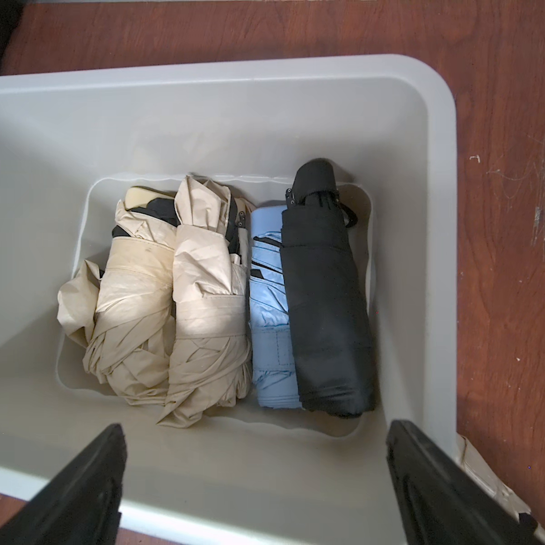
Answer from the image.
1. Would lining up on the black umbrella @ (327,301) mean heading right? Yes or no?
Yes
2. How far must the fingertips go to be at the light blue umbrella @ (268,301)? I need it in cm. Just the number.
15.0
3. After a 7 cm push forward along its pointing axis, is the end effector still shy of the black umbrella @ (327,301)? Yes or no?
Yes
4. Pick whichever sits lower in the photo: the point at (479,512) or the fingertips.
The point at (479,512)
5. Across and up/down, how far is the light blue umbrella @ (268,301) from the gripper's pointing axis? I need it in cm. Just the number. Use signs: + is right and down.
0.2, 4.2
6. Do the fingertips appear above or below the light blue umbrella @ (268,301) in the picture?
Below
